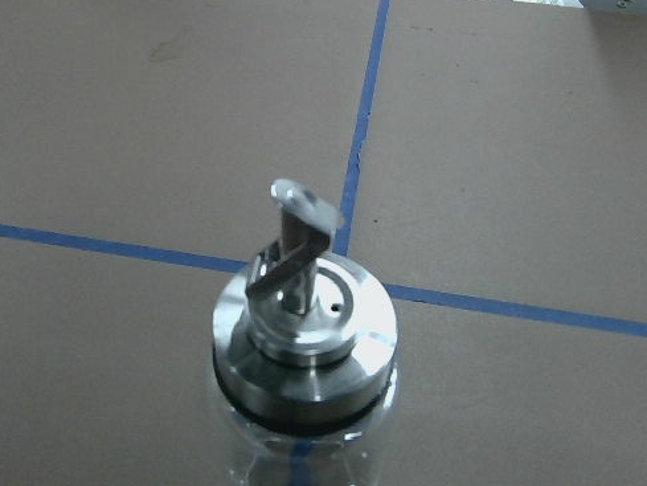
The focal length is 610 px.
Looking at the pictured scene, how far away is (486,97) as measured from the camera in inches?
20.77

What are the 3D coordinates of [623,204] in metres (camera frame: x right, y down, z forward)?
(0.217, -0.028, 0.450)

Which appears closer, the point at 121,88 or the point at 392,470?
the point at 392,470

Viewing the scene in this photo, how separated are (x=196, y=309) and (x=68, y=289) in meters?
0.081

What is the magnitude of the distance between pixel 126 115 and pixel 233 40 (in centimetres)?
14.0

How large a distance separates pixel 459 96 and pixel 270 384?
0.424 meters

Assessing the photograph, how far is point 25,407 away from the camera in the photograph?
1.053ft

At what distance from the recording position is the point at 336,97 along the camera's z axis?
51.6cm

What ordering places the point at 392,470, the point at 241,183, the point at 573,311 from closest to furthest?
1. the point at 392,470
2. the point at 573,311
3. the point at 241,183

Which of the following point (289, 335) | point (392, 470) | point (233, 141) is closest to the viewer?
point (289, 335)

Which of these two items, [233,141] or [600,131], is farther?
[600,131]

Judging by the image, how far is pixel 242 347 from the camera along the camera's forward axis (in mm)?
164

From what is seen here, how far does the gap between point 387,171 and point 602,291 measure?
166 millimetres

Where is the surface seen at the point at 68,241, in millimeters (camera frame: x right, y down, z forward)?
(-168, -1, 396)

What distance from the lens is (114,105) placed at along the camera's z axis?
1.614 feet

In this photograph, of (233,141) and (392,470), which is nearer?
(392,470)

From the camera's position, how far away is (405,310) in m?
0.378

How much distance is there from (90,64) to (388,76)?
26.4cm

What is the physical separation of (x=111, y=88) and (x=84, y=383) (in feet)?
0.903

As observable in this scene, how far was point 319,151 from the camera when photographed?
1.538ft

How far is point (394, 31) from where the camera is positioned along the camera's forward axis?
0.590 m

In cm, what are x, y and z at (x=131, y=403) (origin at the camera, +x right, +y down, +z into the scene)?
(-10.2, 8.5, 32.7)

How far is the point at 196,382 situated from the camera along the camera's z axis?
337 mm
